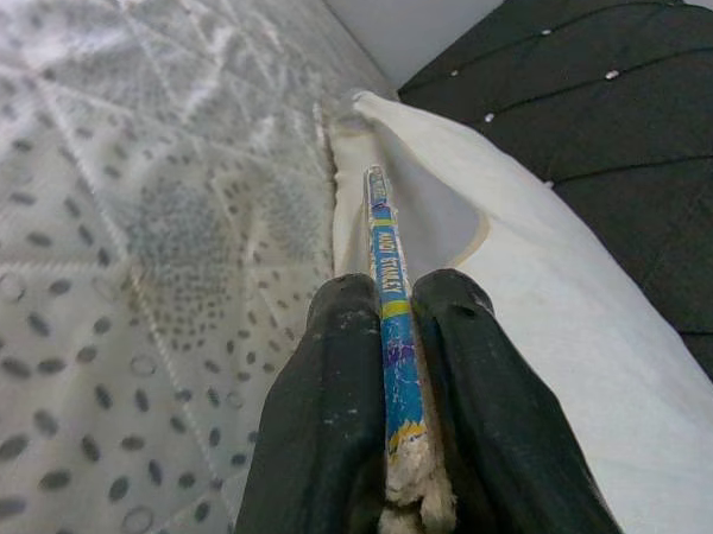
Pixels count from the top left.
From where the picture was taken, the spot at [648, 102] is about 661 millimetres away.
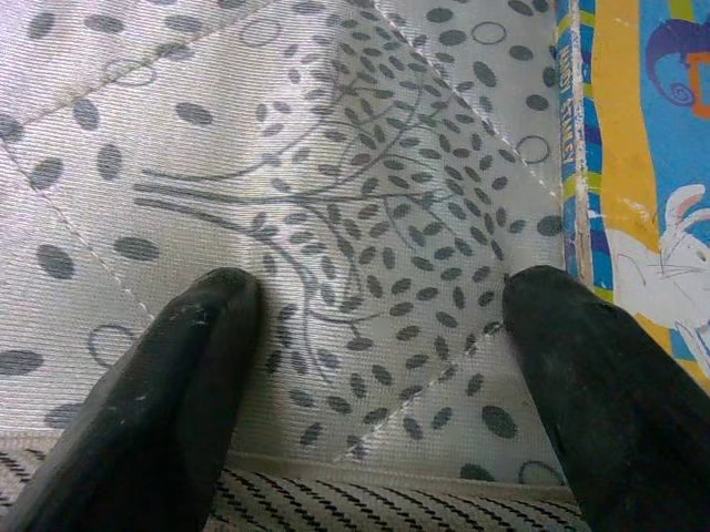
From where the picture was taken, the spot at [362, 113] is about 113 millimetres away.
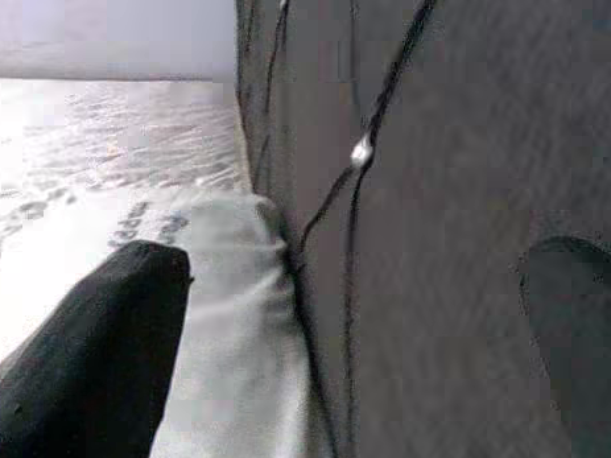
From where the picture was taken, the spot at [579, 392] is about 83 millimetres away.
